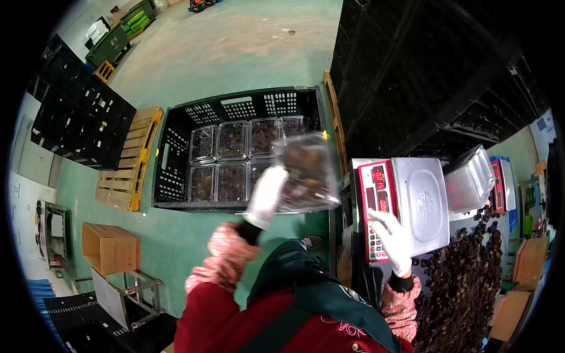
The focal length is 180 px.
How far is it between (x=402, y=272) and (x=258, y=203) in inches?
13.34

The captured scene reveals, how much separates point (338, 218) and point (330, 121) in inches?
32.88

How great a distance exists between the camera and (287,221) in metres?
1.295

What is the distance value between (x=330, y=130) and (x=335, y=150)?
0.196 m

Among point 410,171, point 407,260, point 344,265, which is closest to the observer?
point 407,260

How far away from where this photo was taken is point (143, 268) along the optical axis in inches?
50.04

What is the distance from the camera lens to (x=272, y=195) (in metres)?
0.372

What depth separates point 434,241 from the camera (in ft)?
1.258

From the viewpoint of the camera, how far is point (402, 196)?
418mm

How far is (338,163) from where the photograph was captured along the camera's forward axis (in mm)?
1347

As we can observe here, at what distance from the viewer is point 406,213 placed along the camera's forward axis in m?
0.408

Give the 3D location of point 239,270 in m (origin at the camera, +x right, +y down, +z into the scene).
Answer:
(-0.098, 0.182, 0.344)

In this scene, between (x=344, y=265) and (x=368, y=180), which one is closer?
(x=368, y=180)

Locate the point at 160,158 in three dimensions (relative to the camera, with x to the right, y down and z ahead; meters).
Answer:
(-0.449, -0.094, 0.526)

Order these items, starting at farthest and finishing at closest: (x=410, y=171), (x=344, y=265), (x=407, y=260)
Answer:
(x=344, y=265) > (x=410, y=171) > (x=407, y=260)

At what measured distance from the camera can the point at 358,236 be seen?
0.519 m

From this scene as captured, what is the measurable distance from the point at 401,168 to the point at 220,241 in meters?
0.498

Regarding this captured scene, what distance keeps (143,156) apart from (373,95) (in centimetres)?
201.4

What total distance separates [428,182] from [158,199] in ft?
2.939

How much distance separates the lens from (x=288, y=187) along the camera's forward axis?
39.3 cm

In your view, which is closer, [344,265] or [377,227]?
[377,227]

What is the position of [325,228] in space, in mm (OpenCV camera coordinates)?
(293, 319, 1267)

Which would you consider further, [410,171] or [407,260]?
[410,171]
